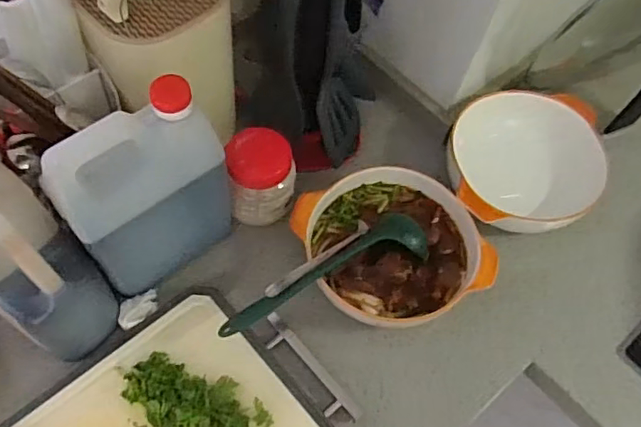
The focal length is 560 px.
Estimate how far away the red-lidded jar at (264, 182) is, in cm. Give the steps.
Edge pixels: (260, 127), (260, 227)
True span ≈ 11.4 cm
Apparent span = 227 - 127 = 100 px
Distance from the camera = focal length · true span / apparent span = 560 · 11.4 / 100 = 63.8 cm
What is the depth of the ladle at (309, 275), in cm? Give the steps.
Edge pixels: (221, 325), (427, 242)
True span ≈ 24.4 cm
Apparent span = √((427 - 221)² + (325 - 242)²) = 222 px
Distance from the camera = focal length · true span / apparent span = 560 · 24.4 / 222 = 61.5 cm
